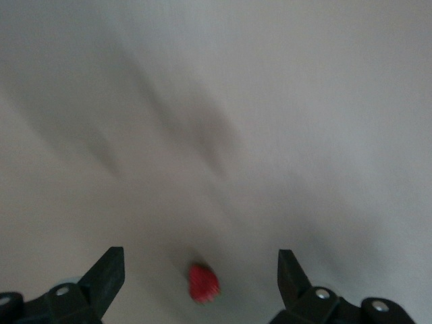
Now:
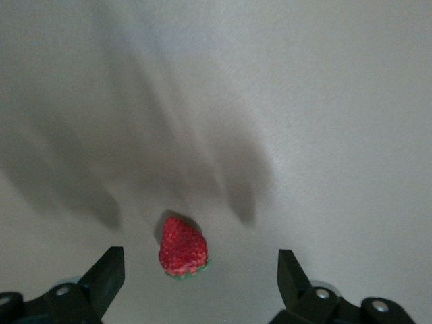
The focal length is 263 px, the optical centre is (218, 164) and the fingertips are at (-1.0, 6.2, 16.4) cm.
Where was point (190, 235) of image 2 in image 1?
[207, 277]
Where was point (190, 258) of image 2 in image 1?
[209, 292]
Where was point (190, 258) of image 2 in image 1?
[209, 292]
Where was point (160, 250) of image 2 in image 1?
[189, 288]
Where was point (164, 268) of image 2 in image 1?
[193, 299]
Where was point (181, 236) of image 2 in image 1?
[201, 278]
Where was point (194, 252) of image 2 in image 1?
[211, 287]
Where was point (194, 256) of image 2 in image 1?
[211, 290]
